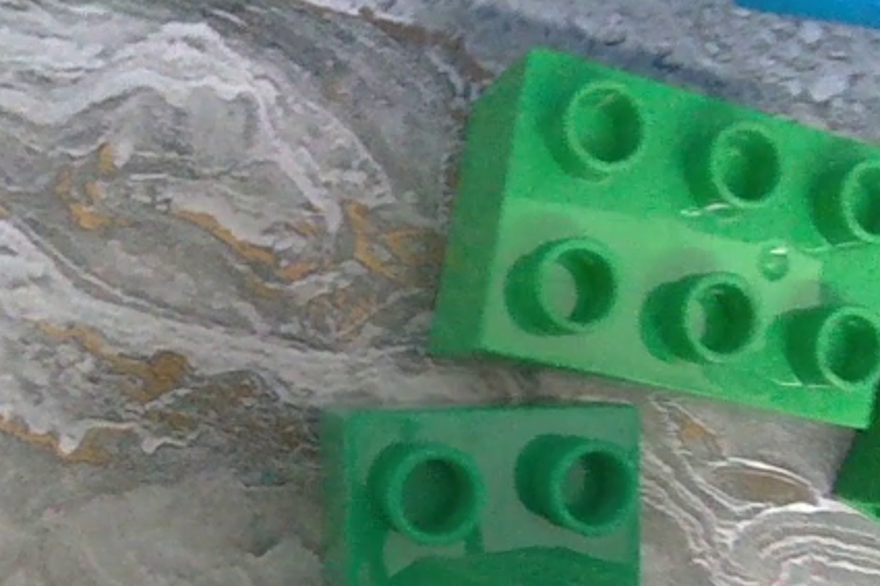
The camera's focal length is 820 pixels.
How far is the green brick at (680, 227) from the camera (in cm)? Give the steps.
Actual span ≈ 3.1 cm
Edge pixels: (653, 384), (703, 98)
Span in pixels = √((703 − 653)² + (384 − 98)²) = 290 px
Distance = focal length × actual span / span in pixels = 820 × 3.1 / 290 = 8.8 cm
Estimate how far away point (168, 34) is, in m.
0.092
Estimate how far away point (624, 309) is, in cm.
8.4
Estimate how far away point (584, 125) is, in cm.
8.3
